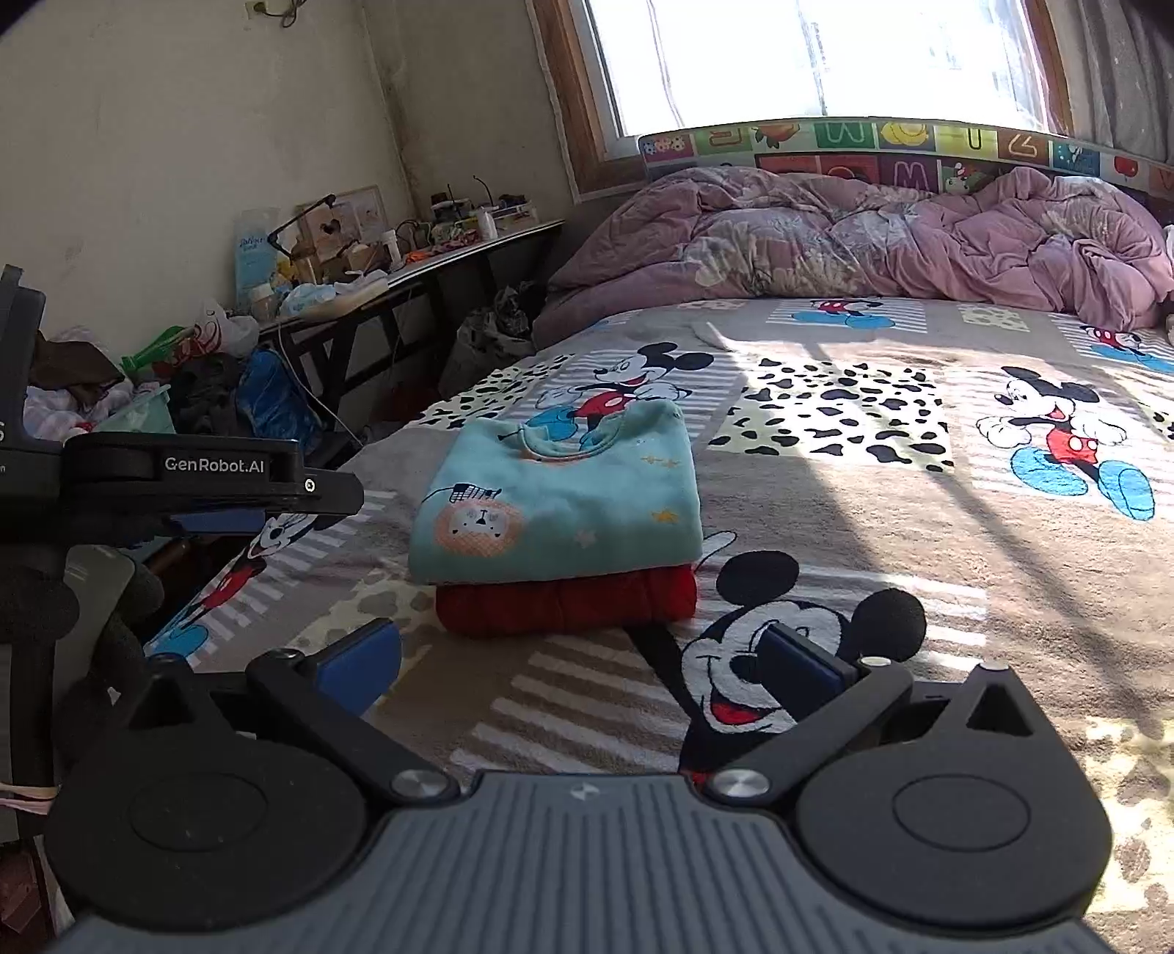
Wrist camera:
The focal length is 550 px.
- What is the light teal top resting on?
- The light teal top is resting on a folded red garment.
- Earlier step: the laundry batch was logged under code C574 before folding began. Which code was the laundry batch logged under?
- The laundry batch was logged under code C574.
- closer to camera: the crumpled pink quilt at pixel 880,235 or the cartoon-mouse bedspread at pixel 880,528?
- The cartoon-mouse bedspread.
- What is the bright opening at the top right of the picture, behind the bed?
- A window
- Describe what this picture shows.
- A black and grey gripper faces a small stack of folded clothes on a bed with a cartoon-mouse cover, with a rumpled pink quilt, a sunny window and a cluttered desk behind.
